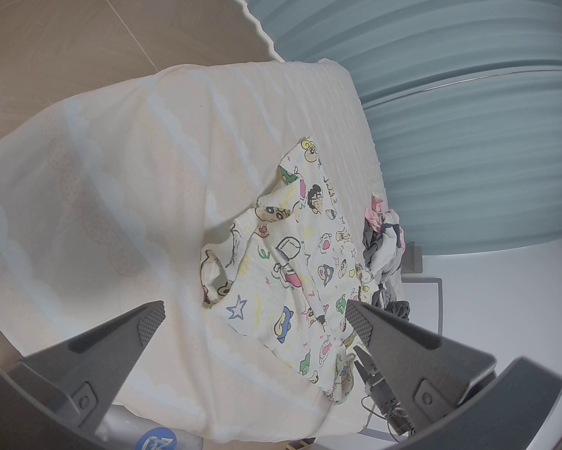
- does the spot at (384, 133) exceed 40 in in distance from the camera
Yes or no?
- yes
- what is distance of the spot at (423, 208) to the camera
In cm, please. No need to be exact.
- 156 cm
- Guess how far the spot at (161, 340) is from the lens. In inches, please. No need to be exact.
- 5 in
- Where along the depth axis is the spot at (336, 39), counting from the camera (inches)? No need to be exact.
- 37 in
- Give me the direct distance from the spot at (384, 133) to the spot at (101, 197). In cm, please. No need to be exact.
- 162 cm
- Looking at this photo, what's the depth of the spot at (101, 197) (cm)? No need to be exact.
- 9 cm
